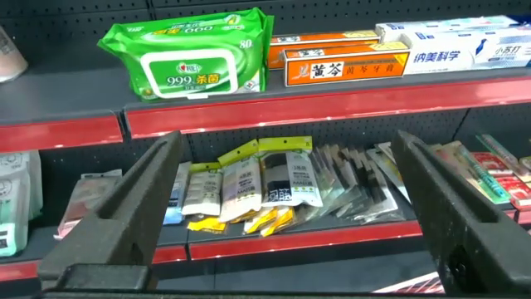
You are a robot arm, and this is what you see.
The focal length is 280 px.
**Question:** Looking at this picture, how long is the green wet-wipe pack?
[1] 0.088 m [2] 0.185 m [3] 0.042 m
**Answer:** 2

